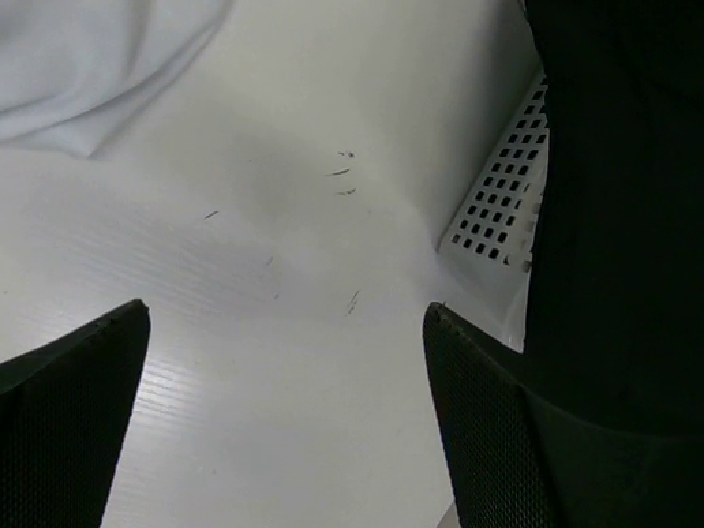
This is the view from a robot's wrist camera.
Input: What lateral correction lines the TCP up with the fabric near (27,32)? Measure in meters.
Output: Left: 0.109 m
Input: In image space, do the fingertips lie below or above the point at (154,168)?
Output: Below
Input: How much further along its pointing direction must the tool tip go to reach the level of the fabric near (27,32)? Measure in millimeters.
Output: 124 mm
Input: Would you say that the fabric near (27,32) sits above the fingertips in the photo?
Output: Yes
